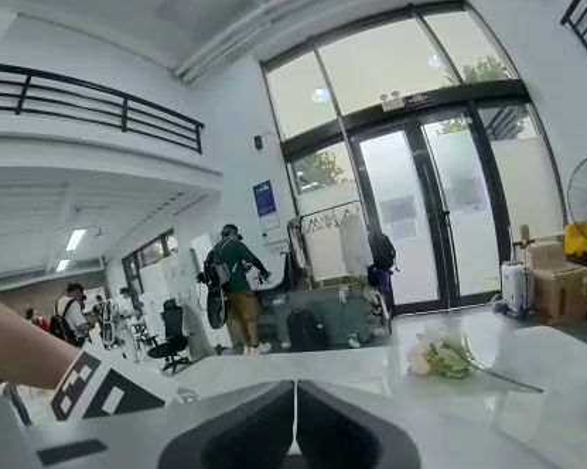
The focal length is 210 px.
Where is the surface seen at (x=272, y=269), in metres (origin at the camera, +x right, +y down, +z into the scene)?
(-0.290, 0.468, 2.863)

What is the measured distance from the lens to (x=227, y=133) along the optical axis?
325.1 cm

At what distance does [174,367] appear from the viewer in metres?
2.582

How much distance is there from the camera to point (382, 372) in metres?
0.409

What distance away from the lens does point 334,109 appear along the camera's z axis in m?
2.835

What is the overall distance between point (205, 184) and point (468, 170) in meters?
3.493

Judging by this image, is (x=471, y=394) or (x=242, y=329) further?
(x=242, y=329)

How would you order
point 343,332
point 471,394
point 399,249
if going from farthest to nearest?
point 399,249 → point 343,332 → point 471,394

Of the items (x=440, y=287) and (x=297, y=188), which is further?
(x=297, y=188)

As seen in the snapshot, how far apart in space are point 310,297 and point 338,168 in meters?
1.724

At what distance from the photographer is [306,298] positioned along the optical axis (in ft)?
7.360

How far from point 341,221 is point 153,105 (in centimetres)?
309.5

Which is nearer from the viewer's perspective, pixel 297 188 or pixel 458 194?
pixel 458 194

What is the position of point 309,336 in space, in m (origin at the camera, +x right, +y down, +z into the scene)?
(0.162, 1.059, 2.037)

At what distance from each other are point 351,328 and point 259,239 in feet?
5.555

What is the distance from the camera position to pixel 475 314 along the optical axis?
1.894 meters

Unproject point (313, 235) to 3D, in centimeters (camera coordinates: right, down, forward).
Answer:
(25.7, 0.7, 277.4)

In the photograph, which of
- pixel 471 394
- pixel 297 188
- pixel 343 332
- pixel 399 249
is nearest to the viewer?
pixel 471 394

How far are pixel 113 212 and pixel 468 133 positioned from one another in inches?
212.33

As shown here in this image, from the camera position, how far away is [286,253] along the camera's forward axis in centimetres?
273.5

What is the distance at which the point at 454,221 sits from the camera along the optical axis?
7.326ft

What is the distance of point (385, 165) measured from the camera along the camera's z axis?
2.579 m

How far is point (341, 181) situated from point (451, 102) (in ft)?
5.820
